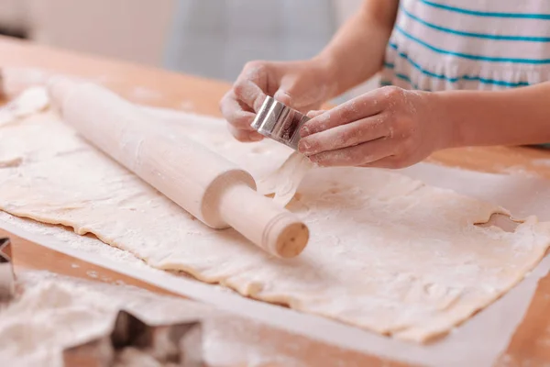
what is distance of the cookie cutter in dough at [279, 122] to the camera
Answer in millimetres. Maybe 876 millimetres.
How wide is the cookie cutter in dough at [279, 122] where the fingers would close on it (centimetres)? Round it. 4 centimetres, roughly.
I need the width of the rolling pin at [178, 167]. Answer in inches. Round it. Maybe 2 inches.
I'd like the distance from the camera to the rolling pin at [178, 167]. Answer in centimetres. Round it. The rolling pin at [178, 167] sits about 91 centimetres away.
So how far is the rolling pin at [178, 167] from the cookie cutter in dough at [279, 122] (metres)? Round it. roughly 0.11 metres
